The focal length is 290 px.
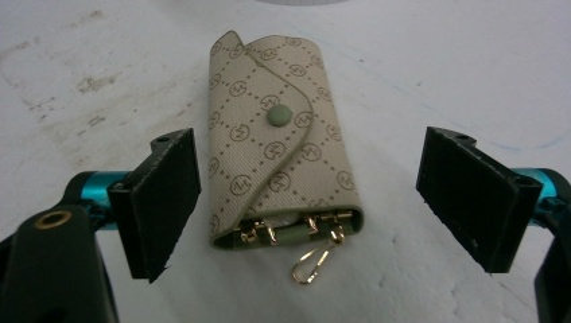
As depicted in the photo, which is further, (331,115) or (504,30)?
(504,30)

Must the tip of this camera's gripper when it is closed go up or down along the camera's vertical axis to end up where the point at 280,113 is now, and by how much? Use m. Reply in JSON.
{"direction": "up", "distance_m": 0.028}

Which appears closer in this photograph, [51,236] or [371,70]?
[51,236]

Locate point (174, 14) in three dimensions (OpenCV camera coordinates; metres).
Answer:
(-0.080, -0.108, 0.211)

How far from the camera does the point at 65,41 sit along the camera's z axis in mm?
195

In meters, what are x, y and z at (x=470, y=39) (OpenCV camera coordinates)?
(0.127, -0.084, 0.198)

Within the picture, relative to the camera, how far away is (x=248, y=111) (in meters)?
0.12

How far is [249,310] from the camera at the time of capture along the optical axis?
11.1cm

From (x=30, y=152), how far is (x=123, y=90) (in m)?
0.06

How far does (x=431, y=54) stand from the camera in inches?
7.45

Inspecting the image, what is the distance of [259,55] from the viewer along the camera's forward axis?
14.8 centimetres

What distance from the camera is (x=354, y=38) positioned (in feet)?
0.65

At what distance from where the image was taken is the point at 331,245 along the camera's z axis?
0.12 meters

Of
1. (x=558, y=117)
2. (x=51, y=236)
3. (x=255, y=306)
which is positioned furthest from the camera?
(x=558, y=117)

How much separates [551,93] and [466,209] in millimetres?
147

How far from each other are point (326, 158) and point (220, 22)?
5.68 inches

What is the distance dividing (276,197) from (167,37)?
0.15 metres

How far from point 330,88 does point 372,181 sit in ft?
0.21

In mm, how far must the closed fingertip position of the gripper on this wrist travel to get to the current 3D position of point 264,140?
24

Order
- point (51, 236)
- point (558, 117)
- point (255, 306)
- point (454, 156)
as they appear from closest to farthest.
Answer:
1. point (51, 236)
2. point (454, 156)
3. point (255, 306)
4. point (558, 117)

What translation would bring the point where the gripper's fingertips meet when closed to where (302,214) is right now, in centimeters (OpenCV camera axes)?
(-0.2, 1.2, 0.1)

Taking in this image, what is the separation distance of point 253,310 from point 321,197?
0.05m

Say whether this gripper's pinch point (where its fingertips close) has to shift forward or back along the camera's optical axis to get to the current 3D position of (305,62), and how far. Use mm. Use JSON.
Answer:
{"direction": "forward", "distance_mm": 37}

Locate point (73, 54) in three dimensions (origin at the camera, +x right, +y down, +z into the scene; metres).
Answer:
(-0.136, -0.070, 0.187)

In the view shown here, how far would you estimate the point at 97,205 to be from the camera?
0.254 feet

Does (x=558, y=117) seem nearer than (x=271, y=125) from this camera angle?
No

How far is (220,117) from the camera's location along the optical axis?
5.06 inches
